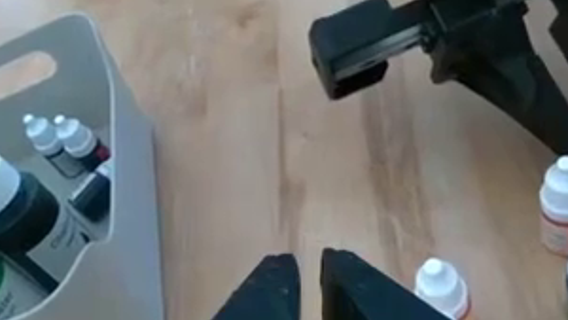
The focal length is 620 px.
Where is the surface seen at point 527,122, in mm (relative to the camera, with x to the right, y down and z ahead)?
(97, -15, 253)

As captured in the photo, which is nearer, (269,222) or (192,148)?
(269,222)

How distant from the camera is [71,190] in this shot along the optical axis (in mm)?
367

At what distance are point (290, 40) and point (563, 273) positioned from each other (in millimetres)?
221

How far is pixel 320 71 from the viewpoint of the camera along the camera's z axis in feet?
0.838

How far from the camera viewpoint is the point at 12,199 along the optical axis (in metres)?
0.249

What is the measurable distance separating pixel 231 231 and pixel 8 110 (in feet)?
0.564

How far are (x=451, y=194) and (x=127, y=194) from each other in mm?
151

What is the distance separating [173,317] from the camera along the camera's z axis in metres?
0.291

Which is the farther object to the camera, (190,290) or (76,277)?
(190,290)

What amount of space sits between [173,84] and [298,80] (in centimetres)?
9.2

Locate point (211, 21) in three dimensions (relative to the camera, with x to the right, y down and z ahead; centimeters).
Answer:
(-5.3, -10.0, 44.2)

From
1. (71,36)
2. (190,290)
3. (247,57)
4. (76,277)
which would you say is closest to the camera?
(76,277)

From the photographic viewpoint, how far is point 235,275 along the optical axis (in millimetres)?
295

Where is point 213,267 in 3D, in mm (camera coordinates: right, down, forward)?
(-36, 53, 303)

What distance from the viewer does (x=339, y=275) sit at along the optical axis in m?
0.094

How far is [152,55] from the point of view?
0.441 metres

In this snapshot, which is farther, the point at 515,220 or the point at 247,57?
the point at 247,57

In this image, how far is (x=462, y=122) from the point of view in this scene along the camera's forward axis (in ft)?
1.015

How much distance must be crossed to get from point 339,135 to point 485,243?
99 mm

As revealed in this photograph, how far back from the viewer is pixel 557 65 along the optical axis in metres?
0.313

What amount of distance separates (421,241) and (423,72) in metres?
0.106

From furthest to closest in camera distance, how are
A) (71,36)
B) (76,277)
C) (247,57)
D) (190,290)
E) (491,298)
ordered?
(247,57)
(71,36)
(190,290)
(491,298)
(76,277)
